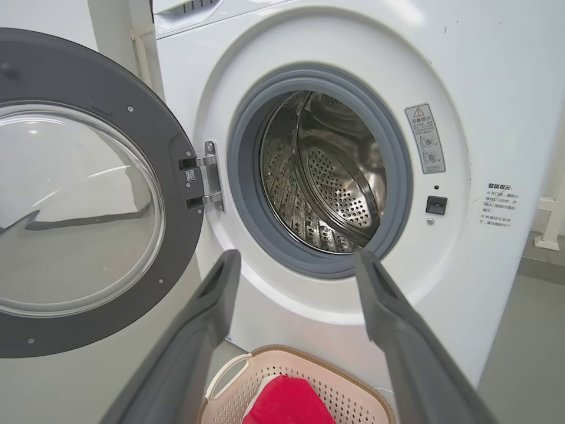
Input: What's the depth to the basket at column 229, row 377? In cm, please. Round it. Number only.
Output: 53
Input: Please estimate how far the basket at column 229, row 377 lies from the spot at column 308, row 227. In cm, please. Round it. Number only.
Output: 45
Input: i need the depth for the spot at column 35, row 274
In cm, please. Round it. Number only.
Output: 43
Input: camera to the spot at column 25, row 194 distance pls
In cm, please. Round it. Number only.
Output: 40
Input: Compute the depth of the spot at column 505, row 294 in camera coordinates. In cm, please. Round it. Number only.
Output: 33
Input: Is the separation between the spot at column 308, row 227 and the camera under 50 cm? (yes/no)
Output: No.
